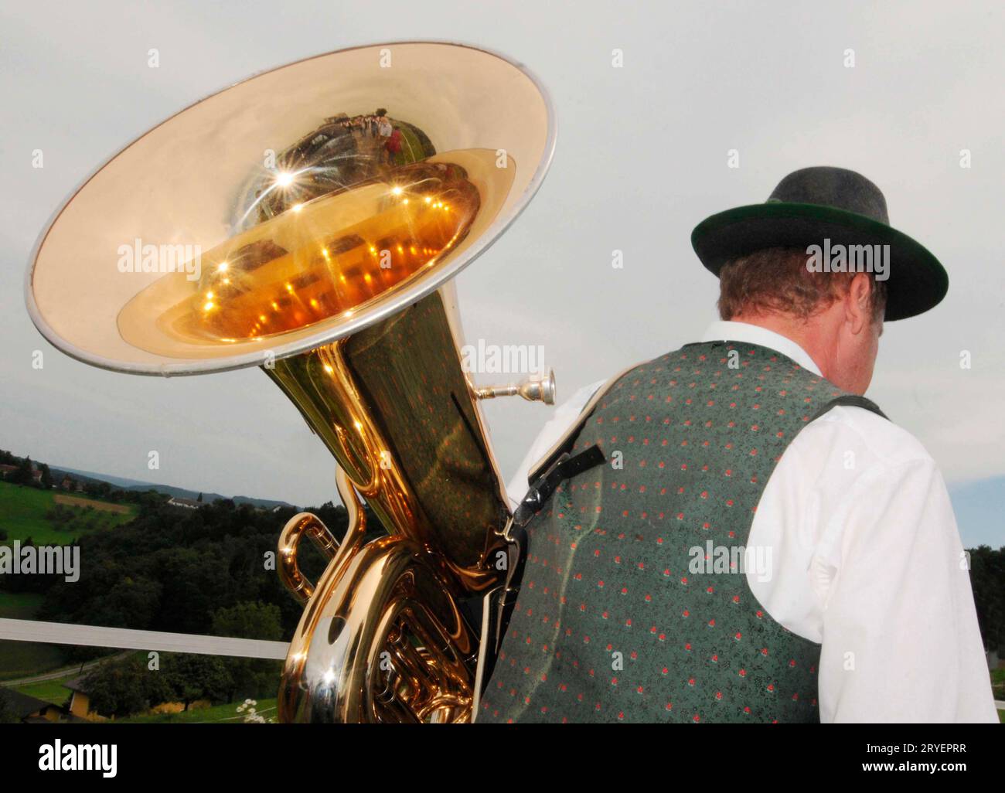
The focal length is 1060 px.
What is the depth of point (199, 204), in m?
1.433
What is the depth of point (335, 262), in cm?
145.4
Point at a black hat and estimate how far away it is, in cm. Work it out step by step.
Pixel: (830, 220)
Endpoints: (706, 218), (945, 270)
Size in the image = √((945 - 706)² + (270 - 218)²) = 245 px
Actual size ≈ 31.6 cm
Depth = focal length × actual size / size in the image = 1060 × 31.6 / 245 = 136.7 cm
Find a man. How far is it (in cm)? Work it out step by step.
Pixel: (751, 505)
Endpoints: (666, 719), (875, 188)
Size in the image = √((875 - 666)² + (719 - 188)²) = 571 px
Actual size ≈ 62.4 cm
Depth = focal length × actual size / size in the image = 1060 × 62.4 / 571 = 115.8 cm
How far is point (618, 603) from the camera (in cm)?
117.5
